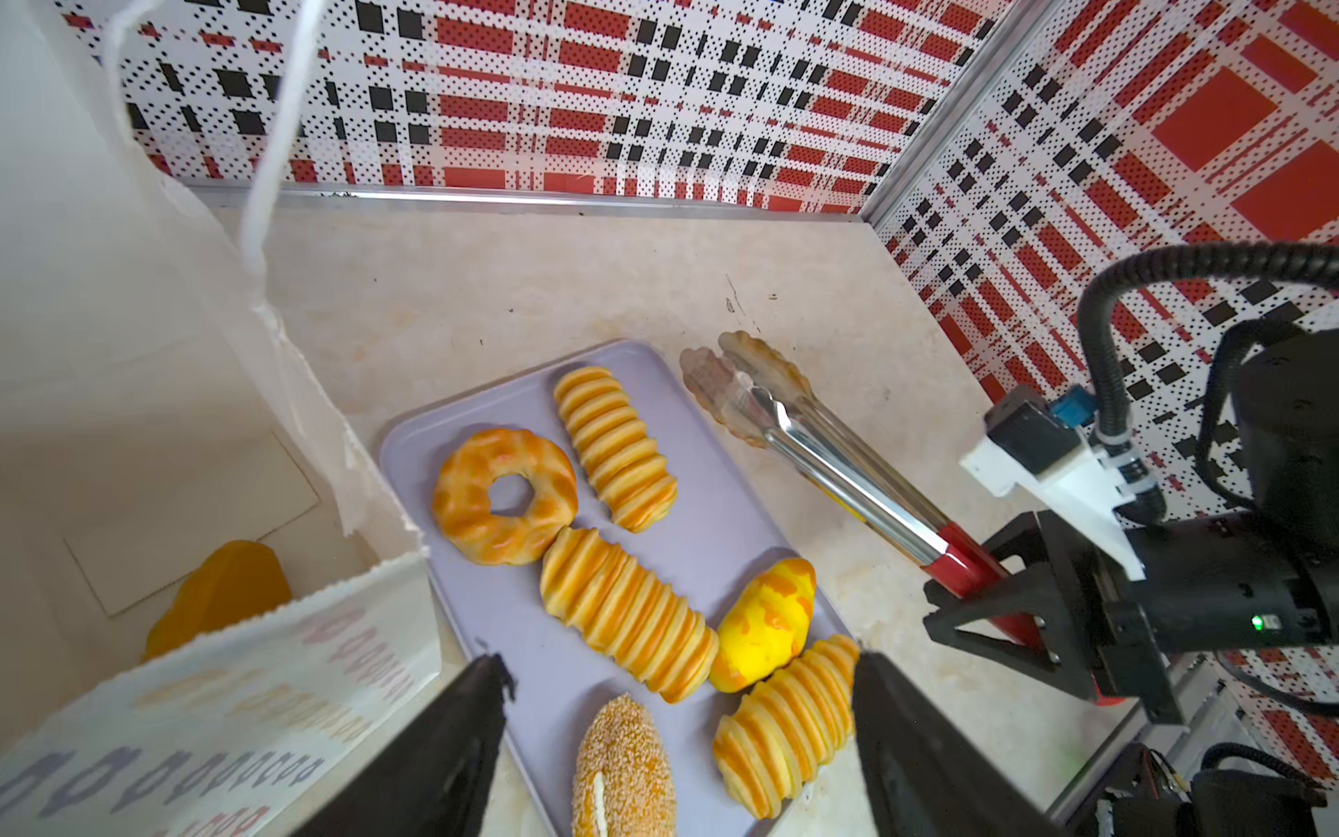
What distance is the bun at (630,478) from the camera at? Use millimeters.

385 millimeters.

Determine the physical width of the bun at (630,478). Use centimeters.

6.2 centimeters.

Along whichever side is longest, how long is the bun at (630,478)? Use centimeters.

14.4 centimeters.

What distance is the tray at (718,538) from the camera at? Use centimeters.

42.8 centimeters.

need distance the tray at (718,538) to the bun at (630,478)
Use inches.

4.1 inches.

